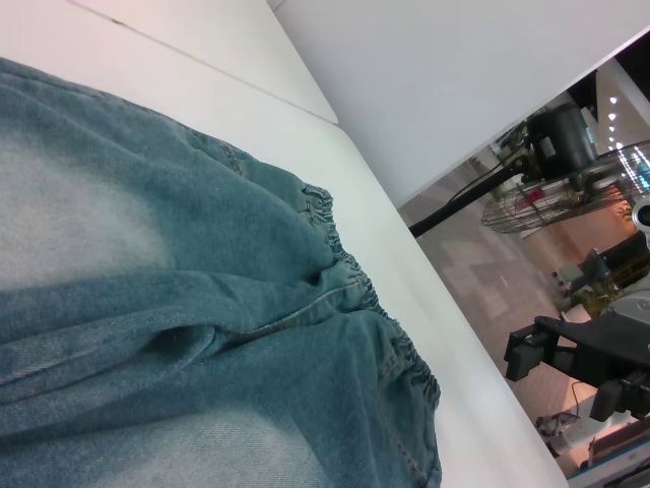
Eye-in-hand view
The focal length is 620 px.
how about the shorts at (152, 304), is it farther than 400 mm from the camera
No.
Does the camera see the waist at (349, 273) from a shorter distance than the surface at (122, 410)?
No.
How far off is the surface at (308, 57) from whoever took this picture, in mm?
Approximately 989 mm.
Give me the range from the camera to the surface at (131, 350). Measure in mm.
Approximately 281 mm.
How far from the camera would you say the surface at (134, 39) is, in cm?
Approximately 52.0 cm.
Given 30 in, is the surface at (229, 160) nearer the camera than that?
Yes.
